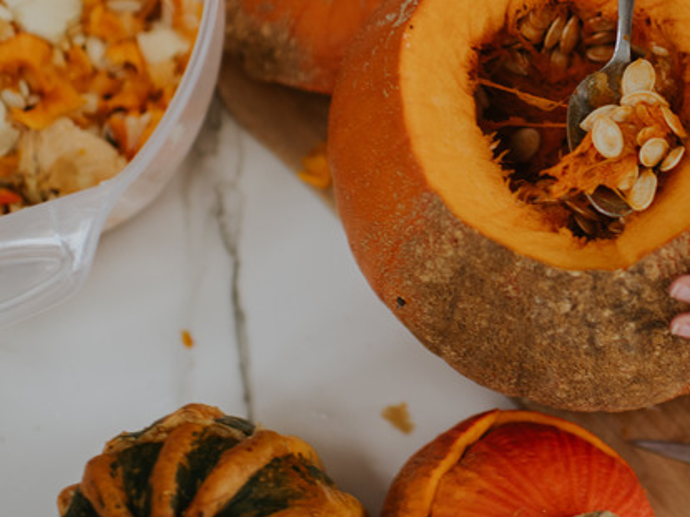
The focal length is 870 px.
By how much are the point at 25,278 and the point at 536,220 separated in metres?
0.43

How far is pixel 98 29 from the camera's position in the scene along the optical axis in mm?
790

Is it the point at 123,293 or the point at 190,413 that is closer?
the point at 190,413

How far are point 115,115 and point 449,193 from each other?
372mm

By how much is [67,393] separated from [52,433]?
36 mm

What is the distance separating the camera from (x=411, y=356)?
0.77 m

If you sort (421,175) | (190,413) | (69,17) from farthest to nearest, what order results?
(69,17)
(190,413)
(421,175)

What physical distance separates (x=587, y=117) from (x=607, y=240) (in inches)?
3.6

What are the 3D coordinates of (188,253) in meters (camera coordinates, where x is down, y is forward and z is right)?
(0.00, 0.82, -0.14)

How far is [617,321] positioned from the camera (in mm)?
520

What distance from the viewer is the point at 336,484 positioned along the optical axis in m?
0.71

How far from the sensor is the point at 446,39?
56 cm

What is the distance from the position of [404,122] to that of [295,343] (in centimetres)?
30

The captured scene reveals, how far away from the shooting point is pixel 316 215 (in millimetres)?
818

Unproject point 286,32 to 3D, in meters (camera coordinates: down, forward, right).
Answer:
(-0.20, 0.79, -0.05)

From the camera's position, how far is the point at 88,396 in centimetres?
79

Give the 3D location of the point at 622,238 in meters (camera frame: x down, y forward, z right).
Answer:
(-0.01, 0.53, 0.17)

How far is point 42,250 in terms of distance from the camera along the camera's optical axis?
693 millimetres

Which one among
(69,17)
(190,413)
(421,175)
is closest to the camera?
(421,175)

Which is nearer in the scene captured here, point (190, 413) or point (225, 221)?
point (190, 413)

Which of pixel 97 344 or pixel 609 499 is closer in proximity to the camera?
pixel 609 499

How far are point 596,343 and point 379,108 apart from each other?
203 millimetres

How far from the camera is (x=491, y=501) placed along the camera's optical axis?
1.98 ft
